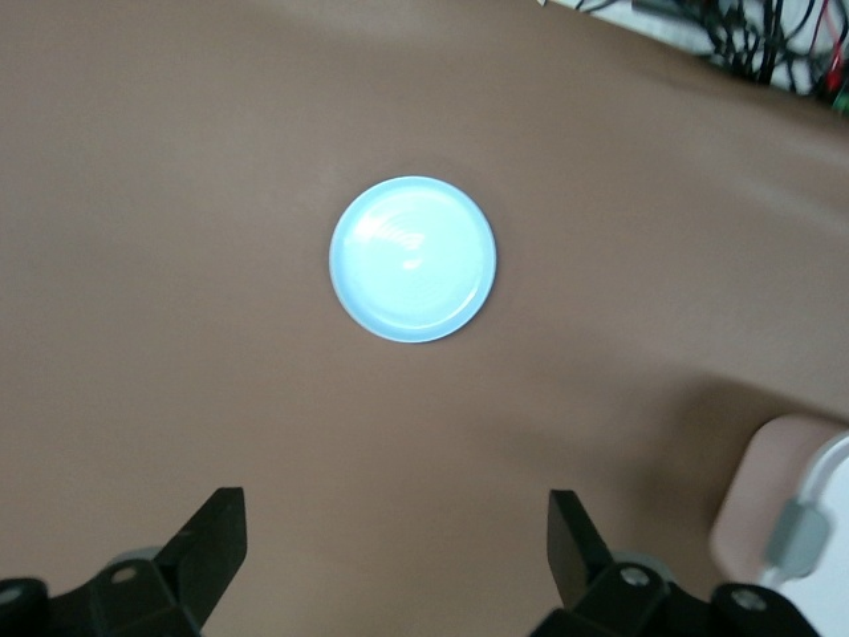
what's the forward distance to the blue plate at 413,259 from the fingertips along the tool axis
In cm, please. 43.6
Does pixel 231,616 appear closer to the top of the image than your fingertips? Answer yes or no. No.
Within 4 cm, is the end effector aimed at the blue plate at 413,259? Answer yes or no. No.
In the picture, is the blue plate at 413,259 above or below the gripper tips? Above.
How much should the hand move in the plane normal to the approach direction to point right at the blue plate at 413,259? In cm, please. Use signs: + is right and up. -0.8, 9.9
